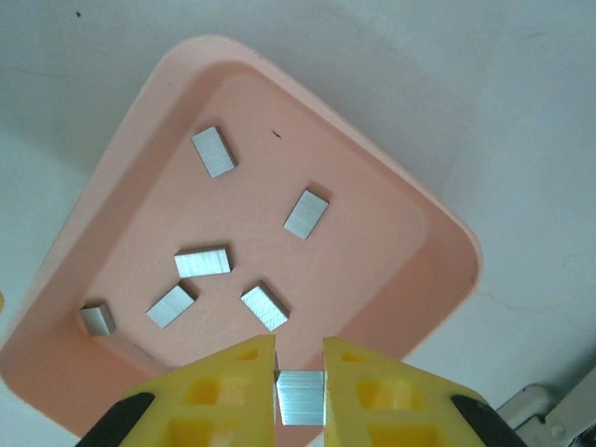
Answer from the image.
The camera is separated from the pink tray @ <447, 261> by 144 millimetres.
The single staple strip @ <300, 399> has a depth from the camera of 91 millimetres.
The z-distance from the camera to the spot at pixel <418, 287> is 153 millimetres.
The distance from the pink tray @ <447, 261> to the single staple strip @ <300, 399> is 84 millimetres.
In camera coordinates, the spot at pixel <66, 154> has a depth of 171 millimetres.
Of the spot at pixel <198, 231> and the spot at pixel <426, 111>, the shallower in depth is the spot at pixel <426, 111>.
The picture puts the spot at pixel <108, 307> at a depth of 195 millimetres.
